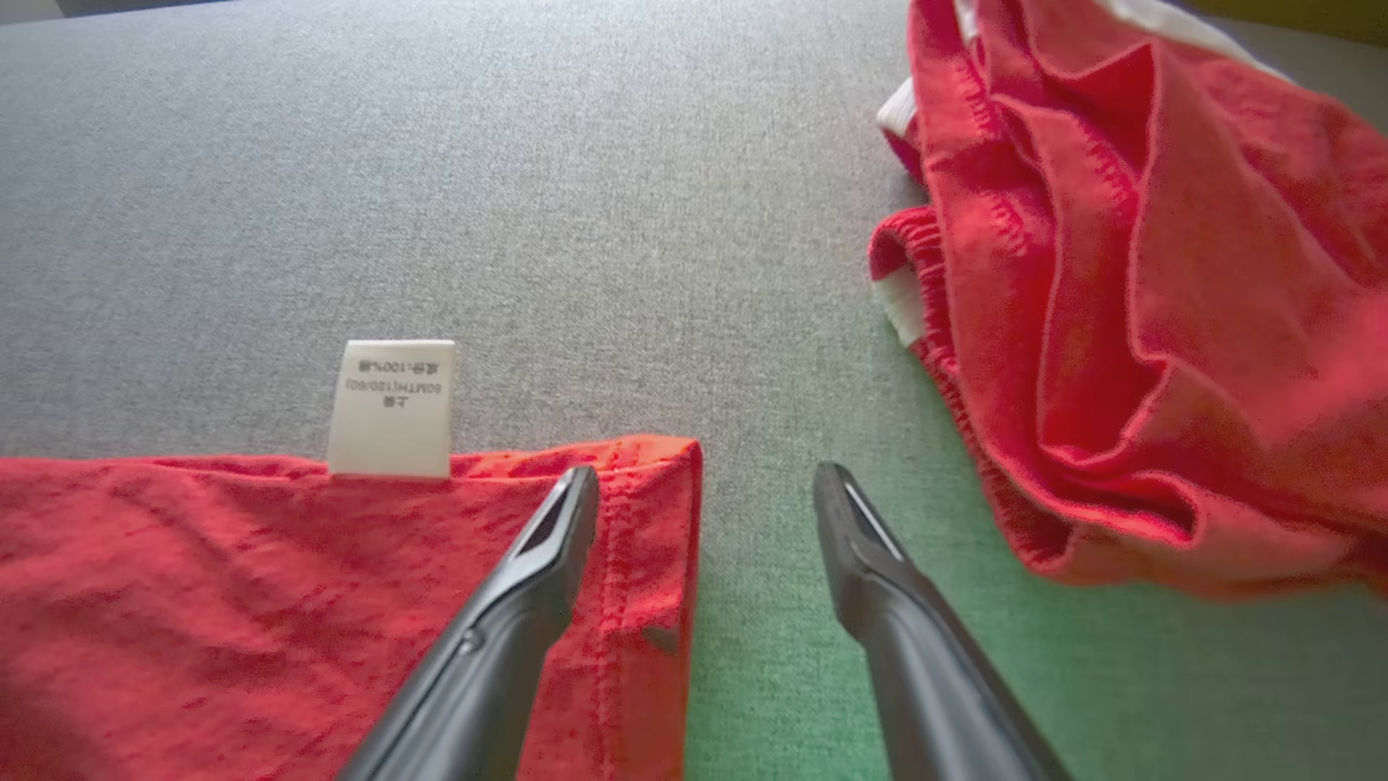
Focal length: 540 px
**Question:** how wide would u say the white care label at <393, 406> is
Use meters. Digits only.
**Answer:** 0.030

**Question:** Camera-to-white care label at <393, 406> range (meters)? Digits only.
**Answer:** 0.133

